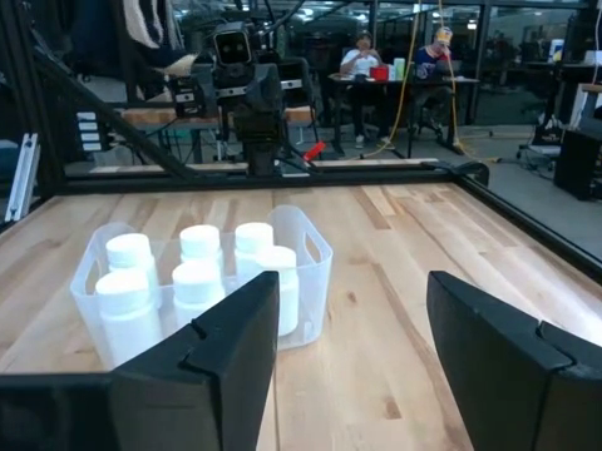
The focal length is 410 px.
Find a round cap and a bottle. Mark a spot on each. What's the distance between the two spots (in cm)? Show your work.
Round cap: at (127, 246), depth ≈ 29.2 cm
Bottle: at (129, 315), depth ≈ 28.2 cm
Offset across the image ≈ 4.8 cm
Depth offset = 29.2 - 28.2 = 1.0 cm
Straight-line distance = sqrt(offset across the image^2 + depth offset^2) = sqrt(4.8^2 + 1.0^2) = 4.9 cm
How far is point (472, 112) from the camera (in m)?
4.64
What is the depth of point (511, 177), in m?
3.76
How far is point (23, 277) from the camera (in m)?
0.45
